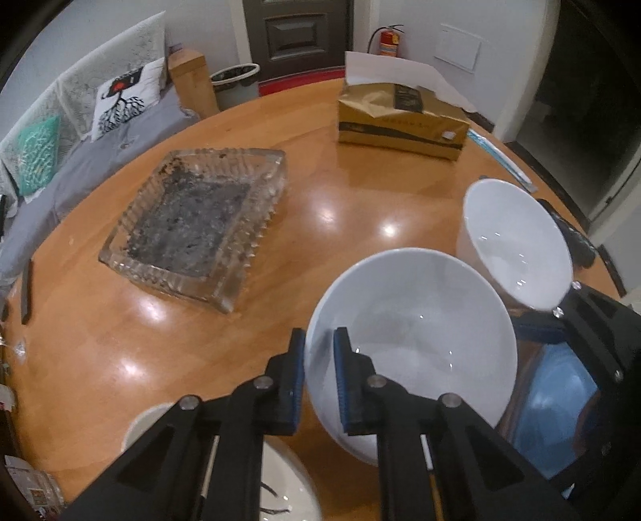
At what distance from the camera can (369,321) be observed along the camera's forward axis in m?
0.152

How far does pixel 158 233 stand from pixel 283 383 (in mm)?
214

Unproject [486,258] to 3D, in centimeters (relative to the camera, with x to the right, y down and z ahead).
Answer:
(15.5, -1.2, 19.0)

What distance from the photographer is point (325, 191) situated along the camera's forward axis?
237 mm

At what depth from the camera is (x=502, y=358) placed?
0.107 m

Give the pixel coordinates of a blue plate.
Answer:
[561,401]

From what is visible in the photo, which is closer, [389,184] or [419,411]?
[419,411]

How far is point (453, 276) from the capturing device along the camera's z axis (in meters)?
0.131

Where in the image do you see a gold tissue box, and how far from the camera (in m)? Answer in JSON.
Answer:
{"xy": [401, 120], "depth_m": 0.225}

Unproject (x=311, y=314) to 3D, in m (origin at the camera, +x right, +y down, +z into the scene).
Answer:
(-0.007, 0.032, 0.182)

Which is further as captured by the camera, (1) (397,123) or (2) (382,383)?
(1) (397,123)

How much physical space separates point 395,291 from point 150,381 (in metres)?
0.206

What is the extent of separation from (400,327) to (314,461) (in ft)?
0.369

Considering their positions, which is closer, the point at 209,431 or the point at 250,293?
the point at 209,431

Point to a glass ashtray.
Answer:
(192,217)

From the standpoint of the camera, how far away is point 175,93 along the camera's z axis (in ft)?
2.307

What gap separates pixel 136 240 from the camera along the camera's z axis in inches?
7.72

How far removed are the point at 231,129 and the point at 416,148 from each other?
0.262 meters

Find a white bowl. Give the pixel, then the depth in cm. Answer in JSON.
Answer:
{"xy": [421, 341], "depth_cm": 15.3}

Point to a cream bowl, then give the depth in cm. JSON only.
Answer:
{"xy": [281, 481], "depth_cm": 11.8}

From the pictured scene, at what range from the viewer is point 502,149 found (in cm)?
28.9

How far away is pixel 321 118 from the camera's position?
30.9cm

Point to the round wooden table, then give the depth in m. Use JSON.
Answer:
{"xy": [120, 321], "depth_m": 0.179}
